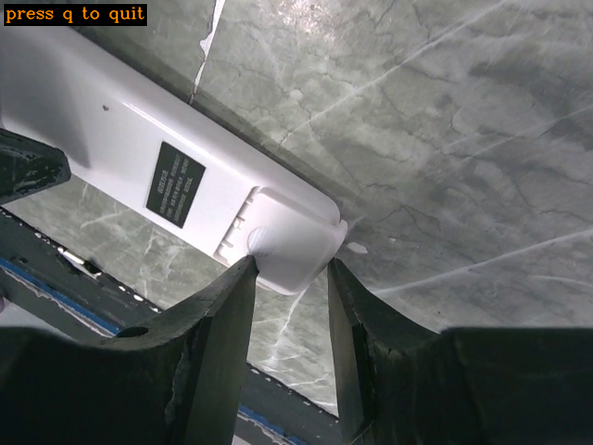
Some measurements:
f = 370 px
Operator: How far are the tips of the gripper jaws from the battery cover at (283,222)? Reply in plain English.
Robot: 2.6 centimeters in a straight line.
